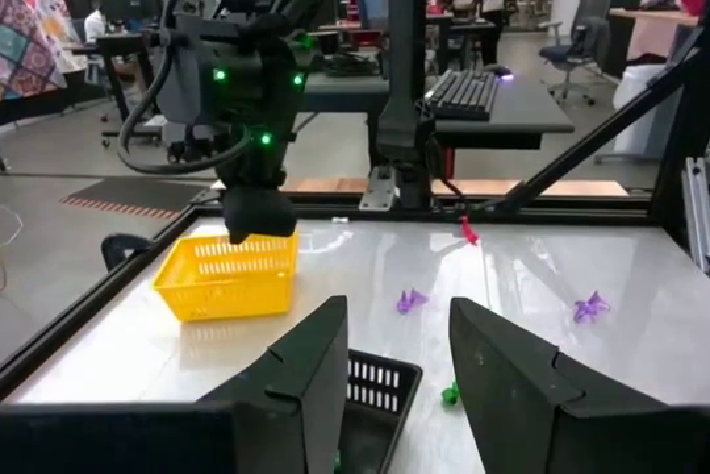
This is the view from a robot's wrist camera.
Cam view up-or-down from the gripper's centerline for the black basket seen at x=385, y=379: down
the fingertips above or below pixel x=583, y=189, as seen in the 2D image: below
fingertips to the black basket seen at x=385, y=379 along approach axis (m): 0.192
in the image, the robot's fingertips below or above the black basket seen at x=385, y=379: above
